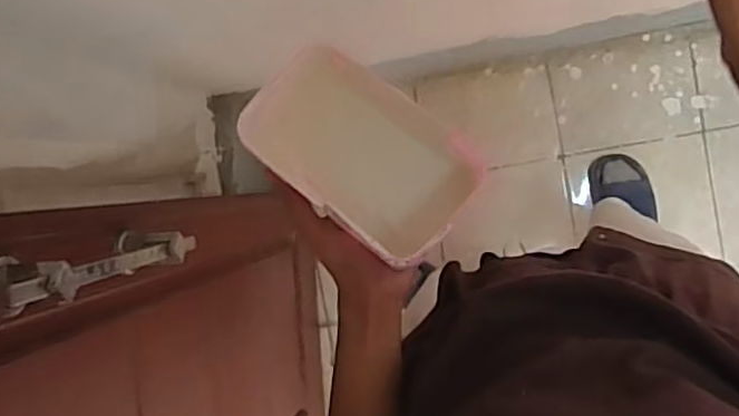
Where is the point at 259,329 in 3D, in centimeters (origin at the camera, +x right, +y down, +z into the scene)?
(-19.8, 21.8, 124.3)

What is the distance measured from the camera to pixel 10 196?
75.5cm

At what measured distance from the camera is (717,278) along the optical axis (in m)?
0.573

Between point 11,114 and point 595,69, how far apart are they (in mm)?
1157

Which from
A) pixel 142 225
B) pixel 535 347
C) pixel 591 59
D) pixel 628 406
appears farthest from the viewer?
pixel 591 59

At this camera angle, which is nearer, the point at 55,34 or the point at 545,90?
the point at 55,34

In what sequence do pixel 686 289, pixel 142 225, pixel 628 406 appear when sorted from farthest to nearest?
pixel 142 225 → pixel 686 289 → pixel 628 406

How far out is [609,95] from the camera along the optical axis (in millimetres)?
1509

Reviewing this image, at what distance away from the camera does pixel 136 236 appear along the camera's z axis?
76.0cm

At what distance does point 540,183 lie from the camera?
1.572 m

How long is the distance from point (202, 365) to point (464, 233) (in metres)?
0.820

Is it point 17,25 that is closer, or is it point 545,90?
point 17,25

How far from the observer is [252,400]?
1.159 m

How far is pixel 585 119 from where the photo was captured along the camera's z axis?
60.23 inches

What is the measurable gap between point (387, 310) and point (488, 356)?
4.34 inches

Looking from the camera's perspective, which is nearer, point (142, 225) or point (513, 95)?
point (142, 225)

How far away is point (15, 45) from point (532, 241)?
1133 mm

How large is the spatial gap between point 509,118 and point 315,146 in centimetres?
105.8

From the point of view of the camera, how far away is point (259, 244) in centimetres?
127.4

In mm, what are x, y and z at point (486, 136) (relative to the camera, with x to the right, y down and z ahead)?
(270, -164, 1596)

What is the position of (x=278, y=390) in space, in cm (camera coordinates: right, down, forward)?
(-16.6, 33.3, 126.2)

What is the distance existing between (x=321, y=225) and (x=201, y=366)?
517 millimetres

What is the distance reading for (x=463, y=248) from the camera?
5.434 feet
